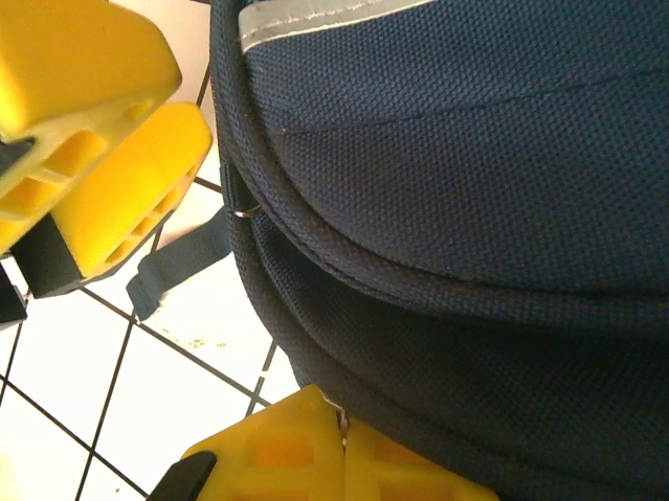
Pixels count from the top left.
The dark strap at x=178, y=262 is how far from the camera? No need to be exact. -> The depth is 25 centimetres.
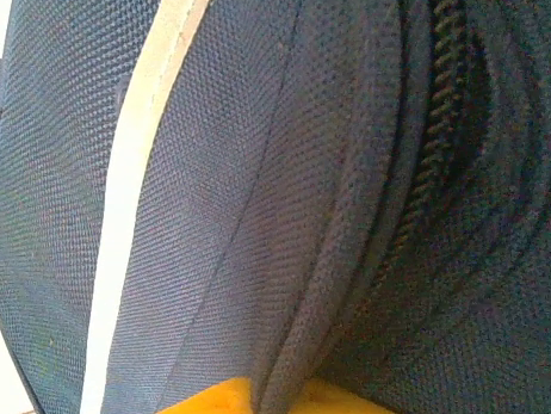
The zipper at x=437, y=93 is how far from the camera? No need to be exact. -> The depth is 6 centimetres.
